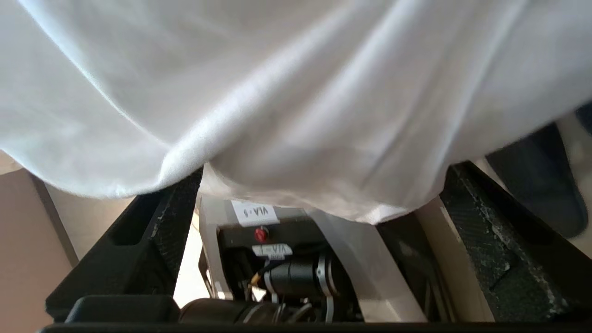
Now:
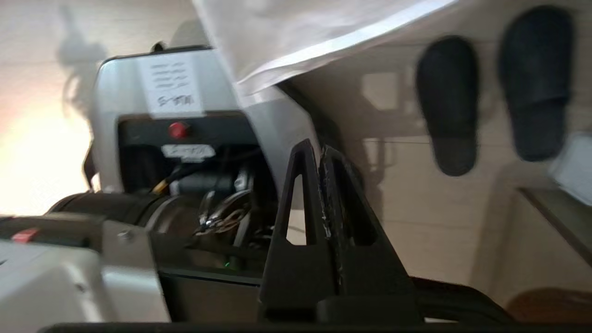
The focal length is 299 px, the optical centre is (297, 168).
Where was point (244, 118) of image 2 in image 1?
[311, 221]
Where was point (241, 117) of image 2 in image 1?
[308, 220]
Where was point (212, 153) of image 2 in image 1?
[290, 251]
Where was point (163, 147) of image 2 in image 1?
[253, 247]
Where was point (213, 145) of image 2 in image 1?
[290, 244]
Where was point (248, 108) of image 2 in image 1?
[311, 213]
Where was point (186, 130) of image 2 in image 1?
[267, 233]
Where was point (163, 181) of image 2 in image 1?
[257, 273]
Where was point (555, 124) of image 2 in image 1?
out of view
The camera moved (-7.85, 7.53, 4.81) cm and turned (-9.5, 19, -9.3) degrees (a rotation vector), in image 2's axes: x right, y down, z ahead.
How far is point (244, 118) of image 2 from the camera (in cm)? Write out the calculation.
In image 1: (311, 221)
Lens distortion: small
With the camera's turn undone = (311, 221) rotated by (9.5, -19, 9.3) degrees = (205, 165)
Parallax in y = 165 - 118 = 47 px
Pixels from centre = 165 - 168 = -3 px
Depth = (focal length * move down - pixels from centre * move ahead) / parallax = (299 * 7.53 - (-3) * 4.81) / 47 = (2251.47 - (-14.43)) / 47 = 2265.9 / 47 = 48.2 cm
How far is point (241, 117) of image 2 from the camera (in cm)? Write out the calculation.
In image 1: (308, 220)
Lens distortion: small
With the camera's turn undone = (308, 220) rotated by (9.5, -19, 9.3) degrees = (202, 164)
Parallax in y = 164 - 117 = 47 px
Pixels from centre = 164 - 168 = -4 px
Depth = (focal length * move down - pixels from centre * move ahead) / parallax = (299 * 7.53 - (-4) * 4.81) / 47 = (2251.47 - (-19.24)) / 47 = 2270.71 / 47 = 48.3 cm
